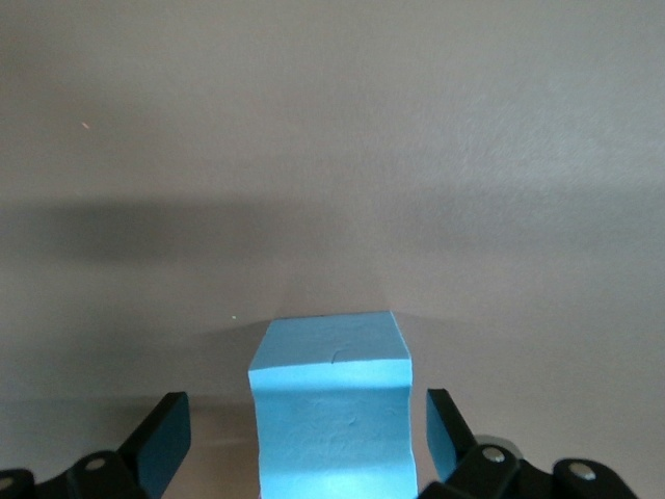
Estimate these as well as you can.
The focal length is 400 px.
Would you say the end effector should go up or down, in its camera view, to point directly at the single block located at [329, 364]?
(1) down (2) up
2
